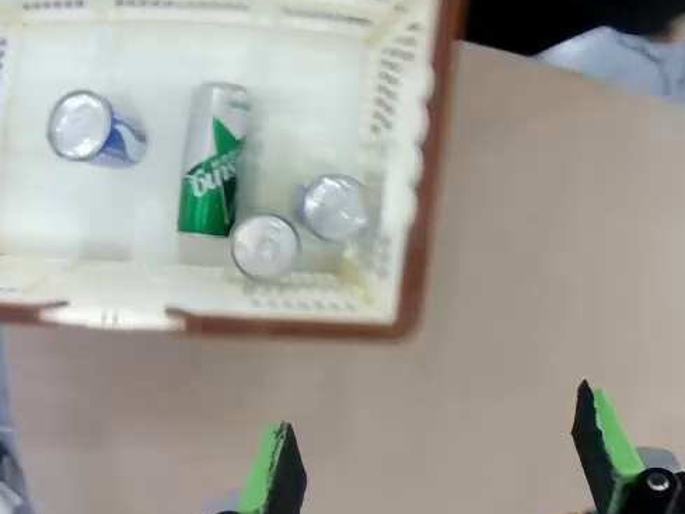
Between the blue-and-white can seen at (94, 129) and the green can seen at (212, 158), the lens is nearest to the blue-and-white can.
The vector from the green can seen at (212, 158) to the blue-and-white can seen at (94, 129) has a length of 115 millimetres.
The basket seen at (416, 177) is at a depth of 297 millimetres.
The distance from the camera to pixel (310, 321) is 299 millimetres.
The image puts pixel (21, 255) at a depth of 443 millimetres.
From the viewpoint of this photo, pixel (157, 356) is 488 millimetres away.
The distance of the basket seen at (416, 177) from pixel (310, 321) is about 107 millimetres.
